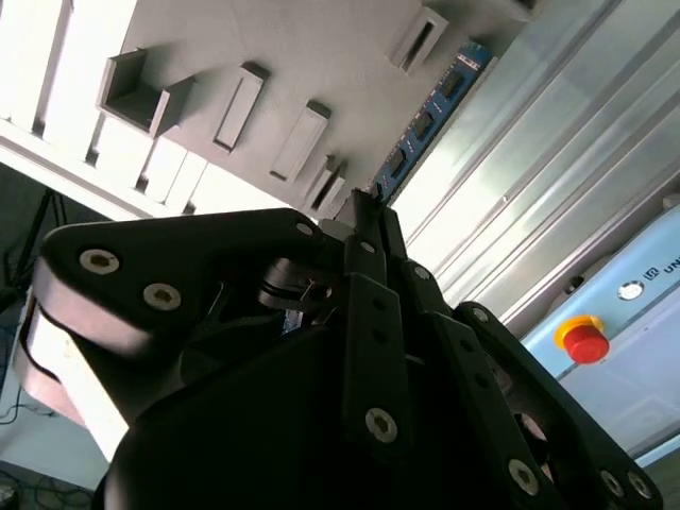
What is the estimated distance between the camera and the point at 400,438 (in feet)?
0.22

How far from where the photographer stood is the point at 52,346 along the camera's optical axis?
7.7 cm

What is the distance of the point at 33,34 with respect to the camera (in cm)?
27.1

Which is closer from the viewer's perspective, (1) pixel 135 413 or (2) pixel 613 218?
(1) pixel 135 413

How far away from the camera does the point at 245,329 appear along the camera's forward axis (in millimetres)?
104

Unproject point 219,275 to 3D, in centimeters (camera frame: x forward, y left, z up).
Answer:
(9.7, 2.7, -0.6)

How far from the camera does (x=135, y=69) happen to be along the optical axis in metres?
0.26

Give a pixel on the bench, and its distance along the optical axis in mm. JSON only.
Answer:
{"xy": [553, 159], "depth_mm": 297}

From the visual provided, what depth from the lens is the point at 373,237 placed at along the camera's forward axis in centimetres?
13.9

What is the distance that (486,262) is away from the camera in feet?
1.13

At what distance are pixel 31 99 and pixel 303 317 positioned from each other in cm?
30.2

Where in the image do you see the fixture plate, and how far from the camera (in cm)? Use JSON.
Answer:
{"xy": [320, 44], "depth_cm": 26.0}

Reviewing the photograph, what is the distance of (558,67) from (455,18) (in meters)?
0.07

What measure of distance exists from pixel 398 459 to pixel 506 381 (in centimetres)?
5.8

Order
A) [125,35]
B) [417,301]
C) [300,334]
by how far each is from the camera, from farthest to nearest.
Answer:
[125,35], [417,301], [300,334]

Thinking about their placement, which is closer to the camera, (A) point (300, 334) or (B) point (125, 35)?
(A) point (300, 334)

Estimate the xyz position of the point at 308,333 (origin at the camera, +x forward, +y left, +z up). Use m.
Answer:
(0.088, 0.006, -0.017)

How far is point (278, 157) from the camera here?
29.1 cm

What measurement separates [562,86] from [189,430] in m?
0.30
